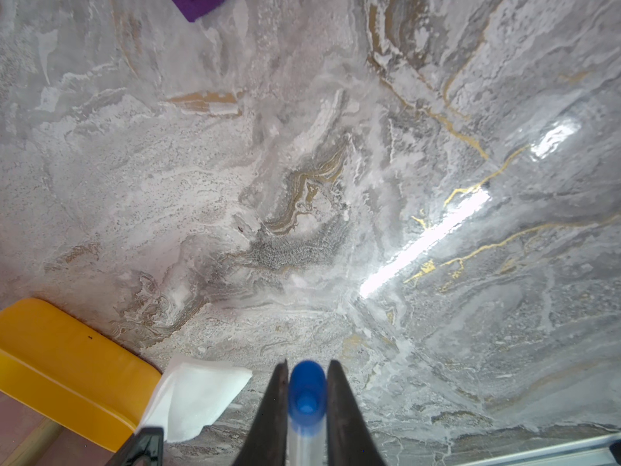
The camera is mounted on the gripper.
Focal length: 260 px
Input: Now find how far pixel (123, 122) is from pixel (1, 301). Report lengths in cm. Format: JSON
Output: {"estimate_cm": 41}
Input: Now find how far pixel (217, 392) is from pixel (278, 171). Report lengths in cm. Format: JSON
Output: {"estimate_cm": 16}
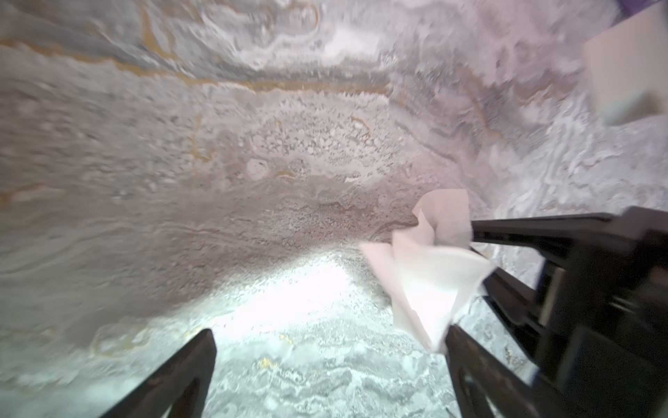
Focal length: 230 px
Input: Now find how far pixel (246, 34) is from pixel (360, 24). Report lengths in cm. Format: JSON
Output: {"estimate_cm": 6}
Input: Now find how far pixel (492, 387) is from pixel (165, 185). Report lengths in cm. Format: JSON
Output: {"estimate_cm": 14}
